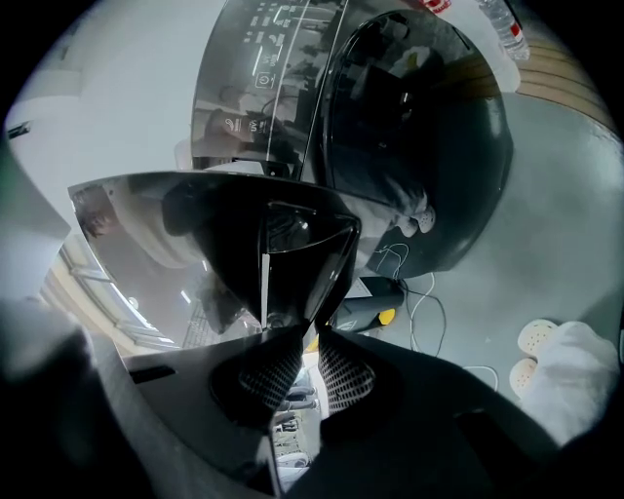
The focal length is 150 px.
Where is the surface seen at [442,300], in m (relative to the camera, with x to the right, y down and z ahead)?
(0.611, 0.234, 0.535)

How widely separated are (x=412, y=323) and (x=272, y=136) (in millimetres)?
947

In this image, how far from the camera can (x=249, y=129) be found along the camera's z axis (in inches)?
4.67

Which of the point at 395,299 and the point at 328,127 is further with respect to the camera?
the point at 395,299

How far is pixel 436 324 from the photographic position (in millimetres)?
542

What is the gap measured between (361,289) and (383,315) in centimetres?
28.8

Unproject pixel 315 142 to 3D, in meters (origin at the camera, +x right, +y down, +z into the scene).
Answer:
(0.004, -0.119, 0.141)

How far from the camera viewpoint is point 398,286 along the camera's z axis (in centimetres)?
78.6

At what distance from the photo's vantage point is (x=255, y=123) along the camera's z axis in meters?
0.116

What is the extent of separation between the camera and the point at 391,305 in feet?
2.356

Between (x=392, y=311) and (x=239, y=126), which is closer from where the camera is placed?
(x=239, y=126)

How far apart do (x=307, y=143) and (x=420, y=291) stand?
833 millimetres

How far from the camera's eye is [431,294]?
59.0 centimetres

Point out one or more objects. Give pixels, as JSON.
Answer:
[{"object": "round door", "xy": [418, 146]}]

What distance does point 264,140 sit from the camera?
5.10 inches

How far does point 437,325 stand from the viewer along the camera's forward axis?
53.7 centimetres

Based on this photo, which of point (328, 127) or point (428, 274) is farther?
point (428, 274)
